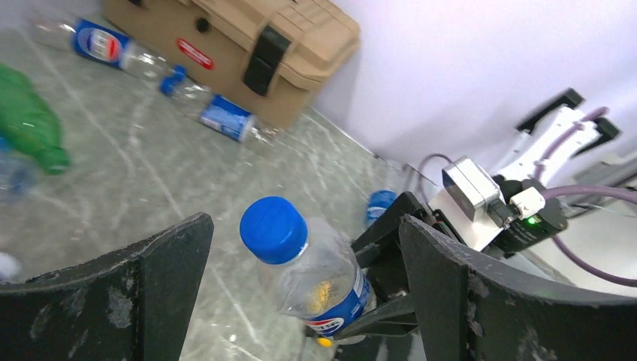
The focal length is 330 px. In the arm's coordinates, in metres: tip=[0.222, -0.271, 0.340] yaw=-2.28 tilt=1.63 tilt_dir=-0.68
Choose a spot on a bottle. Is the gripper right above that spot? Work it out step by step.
Bottle: pixel (315, 282)
Spot straight below the gripper: (299, 227)
Offset right in the image ≈ 0.030 m
Offset up in the image ≈ -0.004 m
Image right, in the arm's axes = (cos(yaw), sin(yaw)) = (cos(-2.28), sin(-2.28)) = (-0.651, -0.759)
Image up, in the arm's axes = (-sin(yaw), cos(yaw)) = (0.759, -0.651)
Move = offset right × image right + offset up × image up = 0.030 × (-0.651, -0.759) + (-0.004) × (0.759, -0.651) = (-0.023, -0.020) m
New position = tip + move = (0.222, -0.271) + (-0.023, -0.020) = (0.199, -0.291) m
Distance to move = √((-0.023)² + (-0.020)²) = 0.030 m
Lined up (within 0.02 m)? 0.030 ≥ 0.02, so no
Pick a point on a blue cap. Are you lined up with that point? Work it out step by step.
Blue cap: pixel (273, 227)
Spot straight below the gripper: (299, 227)
Offset right in the image ≈ -0.011 m
Offset up in the image ≈ -0.001 m
Image right, in the arm's axes = (cos(yaw), sin(yaw)) = (cos(-2.28), sin(-2.28)) = (-0.651, -0.759)
Image up, in the arm's axes = (-sin(yaw), cos(yaw)) = (0.759, -0.651)
Move = offset right × image right + offset up × image up = -0.011 × (-0.651, -0.759) + (-0.001) × (0.759, -0.651) = (0.006, 0.009) m
New position = tip + move = (0.222, -0.271) + (0.006, 0.009) = (0.228, -0.262) m
Distance to move = √(0.006² + 0.009²) = 0.011 m
Lined up (within 0.02 m)? 0.011 < 0.02, so yes
